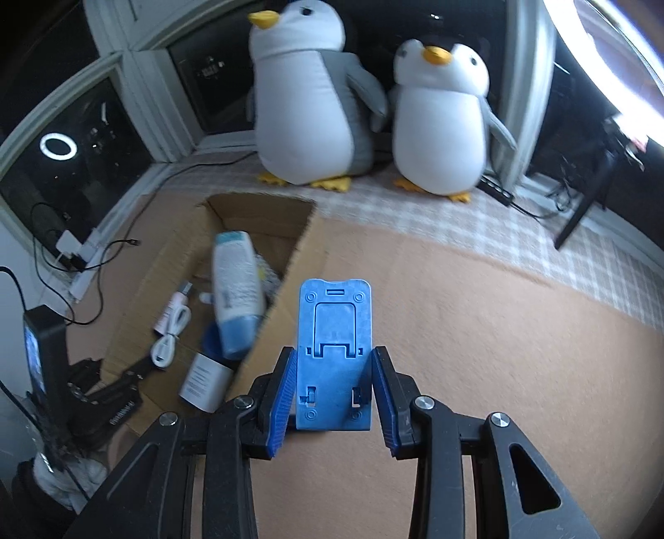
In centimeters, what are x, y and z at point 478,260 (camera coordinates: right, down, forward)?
(16.2, -3.0, 25.0)

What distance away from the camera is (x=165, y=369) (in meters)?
0.230

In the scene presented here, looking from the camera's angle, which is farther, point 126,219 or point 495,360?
point 126,219

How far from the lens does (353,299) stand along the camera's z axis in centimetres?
12.4

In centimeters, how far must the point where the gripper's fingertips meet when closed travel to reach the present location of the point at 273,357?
9.0

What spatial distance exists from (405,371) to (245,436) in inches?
6.75

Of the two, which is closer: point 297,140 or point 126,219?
point 297,140

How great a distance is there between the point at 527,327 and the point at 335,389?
218 mm

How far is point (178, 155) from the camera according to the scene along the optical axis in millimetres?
512

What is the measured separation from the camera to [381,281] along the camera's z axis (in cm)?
25.6

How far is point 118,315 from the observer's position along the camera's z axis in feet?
0.954

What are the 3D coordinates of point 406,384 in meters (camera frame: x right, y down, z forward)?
(0.027, 0.035, 0.086)

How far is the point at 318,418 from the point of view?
10.6cm

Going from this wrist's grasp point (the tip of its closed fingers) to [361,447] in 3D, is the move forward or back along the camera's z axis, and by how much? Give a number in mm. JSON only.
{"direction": "forward", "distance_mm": 50}

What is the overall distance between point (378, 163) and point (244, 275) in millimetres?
276

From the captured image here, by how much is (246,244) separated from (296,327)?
10.4 centimetres

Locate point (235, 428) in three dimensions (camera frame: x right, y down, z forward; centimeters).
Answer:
(-2.9, 4.1, 6.3)

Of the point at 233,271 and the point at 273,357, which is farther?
the point at 233,271

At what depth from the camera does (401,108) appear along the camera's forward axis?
23.6cm

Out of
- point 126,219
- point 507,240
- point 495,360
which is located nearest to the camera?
point 495,360

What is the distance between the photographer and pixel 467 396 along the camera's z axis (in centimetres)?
18.5

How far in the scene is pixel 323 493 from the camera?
6.34 inches

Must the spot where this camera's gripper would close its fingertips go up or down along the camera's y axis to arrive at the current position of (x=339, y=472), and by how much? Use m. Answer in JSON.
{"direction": "down", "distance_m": 0.115}

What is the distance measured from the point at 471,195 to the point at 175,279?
15.95 inches

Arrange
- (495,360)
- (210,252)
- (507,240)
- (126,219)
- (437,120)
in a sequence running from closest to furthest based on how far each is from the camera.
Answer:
(495,360), (437,120), (507,240), (210,252), (126,219)

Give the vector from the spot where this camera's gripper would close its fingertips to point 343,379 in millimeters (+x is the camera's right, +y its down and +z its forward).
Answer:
(4, 5, -20)

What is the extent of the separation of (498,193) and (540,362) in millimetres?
236
